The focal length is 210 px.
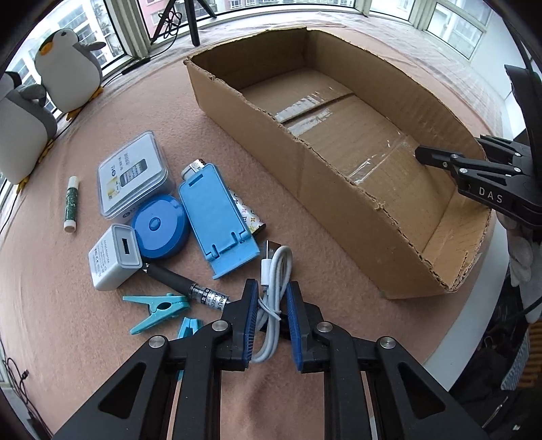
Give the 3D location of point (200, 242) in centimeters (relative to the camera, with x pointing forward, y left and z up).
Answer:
(13.9, 5.0, -0.8)

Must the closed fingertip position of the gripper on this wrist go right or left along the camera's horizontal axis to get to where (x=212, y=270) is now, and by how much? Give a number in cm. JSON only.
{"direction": "left", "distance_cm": 4.1}

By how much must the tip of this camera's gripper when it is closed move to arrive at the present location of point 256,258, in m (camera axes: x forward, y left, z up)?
(0.011, 0.010, 0.016)

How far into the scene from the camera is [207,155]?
17.0 cm

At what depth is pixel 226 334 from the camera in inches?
2.73

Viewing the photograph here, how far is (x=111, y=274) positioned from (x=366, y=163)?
217 millimetres

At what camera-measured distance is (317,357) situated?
62 mm

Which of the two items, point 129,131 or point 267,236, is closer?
point 267,236

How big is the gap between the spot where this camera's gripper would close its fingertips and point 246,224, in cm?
4.2

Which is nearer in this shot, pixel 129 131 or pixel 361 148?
pixel 361 148

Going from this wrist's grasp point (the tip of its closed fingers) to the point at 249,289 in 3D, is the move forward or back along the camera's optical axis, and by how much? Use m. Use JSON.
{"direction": "back", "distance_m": 0.027}

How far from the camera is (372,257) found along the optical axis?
0.110 metres

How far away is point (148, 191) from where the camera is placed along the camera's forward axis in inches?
5.46

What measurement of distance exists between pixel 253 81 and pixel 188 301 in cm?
23.2

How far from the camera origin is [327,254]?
0.465ft

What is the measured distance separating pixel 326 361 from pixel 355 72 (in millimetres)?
268

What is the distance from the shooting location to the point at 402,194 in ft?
0.491

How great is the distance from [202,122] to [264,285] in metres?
0.172

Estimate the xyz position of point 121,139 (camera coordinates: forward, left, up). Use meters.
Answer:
(0.185, 0.183, 0.111)

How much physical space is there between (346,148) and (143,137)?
7.29 inches

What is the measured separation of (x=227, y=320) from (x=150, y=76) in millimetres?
389

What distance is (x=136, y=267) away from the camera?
4.72 inches

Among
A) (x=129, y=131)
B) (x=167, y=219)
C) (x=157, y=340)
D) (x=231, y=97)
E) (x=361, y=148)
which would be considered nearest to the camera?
(x=157, y=340)

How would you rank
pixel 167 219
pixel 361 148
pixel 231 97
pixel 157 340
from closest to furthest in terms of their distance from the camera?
pixel 157 340, pixel 231 97, pixel 167 219, pixel 361 148

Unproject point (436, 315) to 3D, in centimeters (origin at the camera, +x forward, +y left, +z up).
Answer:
(12.3, -13.7, -7.1)

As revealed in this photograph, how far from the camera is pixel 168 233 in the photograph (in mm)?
134
